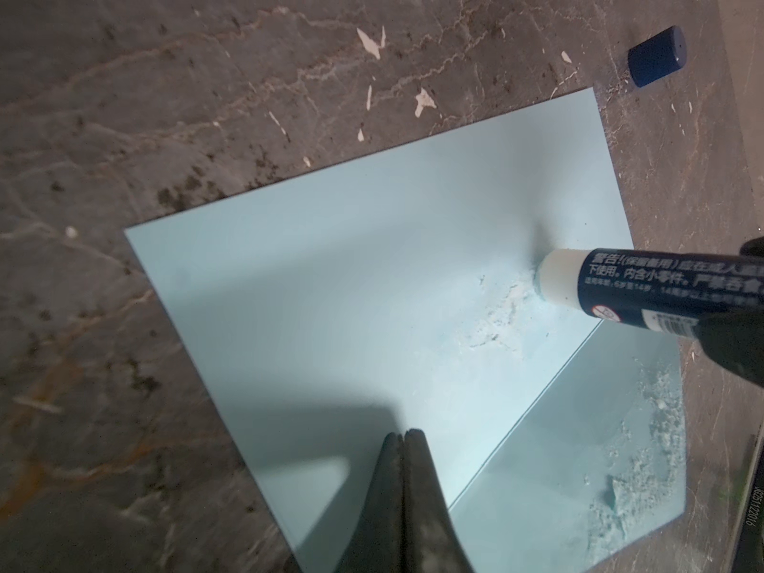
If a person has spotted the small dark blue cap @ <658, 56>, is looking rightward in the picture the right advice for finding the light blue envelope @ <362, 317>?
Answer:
no
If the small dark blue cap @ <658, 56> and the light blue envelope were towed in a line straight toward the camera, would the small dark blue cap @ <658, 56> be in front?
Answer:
no
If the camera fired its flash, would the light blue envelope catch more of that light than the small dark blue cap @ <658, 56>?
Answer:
yes
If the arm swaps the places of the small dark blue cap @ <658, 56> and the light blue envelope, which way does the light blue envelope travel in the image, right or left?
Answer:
right
